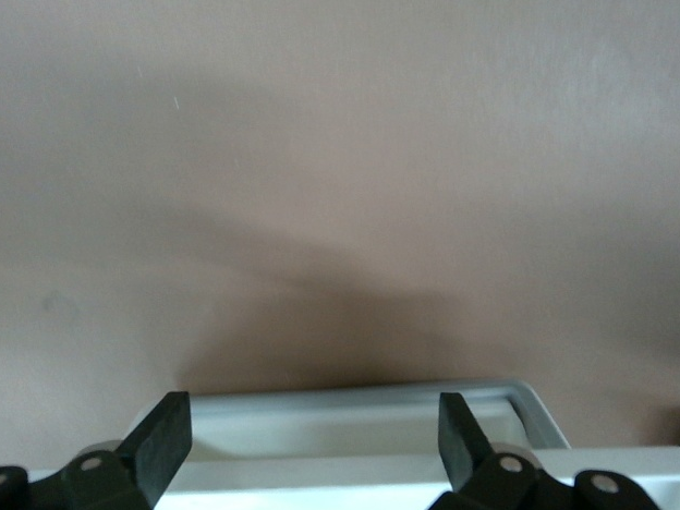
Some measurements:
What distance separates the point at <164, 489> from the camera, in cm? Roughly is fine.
13 cm

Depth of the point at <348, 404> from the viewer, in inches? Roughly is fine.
12 in

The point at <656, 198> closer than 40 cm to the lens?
yes

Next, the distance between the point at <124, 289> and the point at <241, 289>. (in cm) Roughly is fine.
8 cm

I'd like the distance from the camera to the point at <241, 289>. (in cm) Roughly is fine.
29 cm

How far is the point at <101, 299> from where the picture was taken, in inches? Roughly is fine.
12 in

